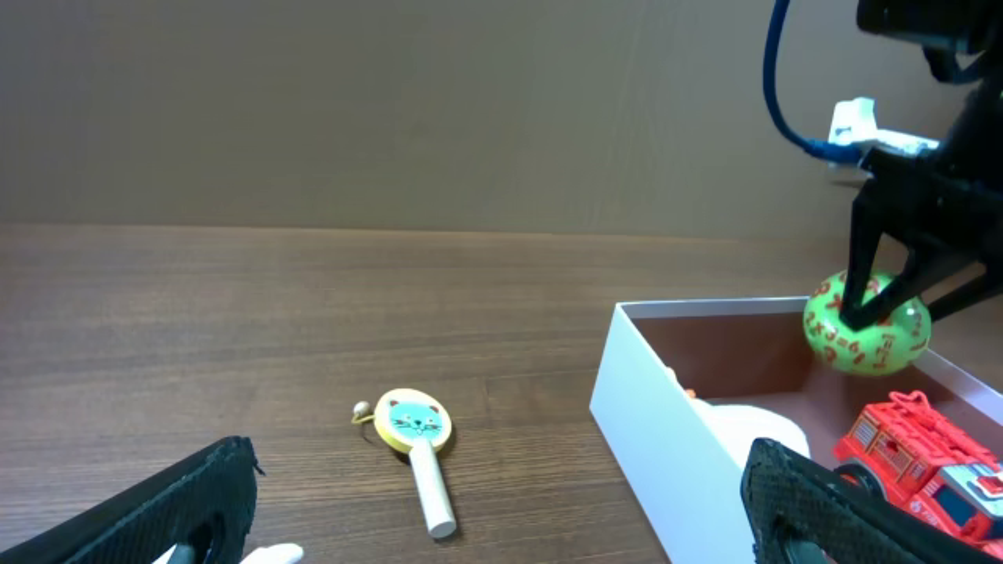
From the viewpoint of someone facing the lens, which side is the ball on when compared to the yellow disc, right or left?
left
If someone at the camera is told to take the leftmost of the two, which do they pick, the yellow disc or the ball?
the yellow disc
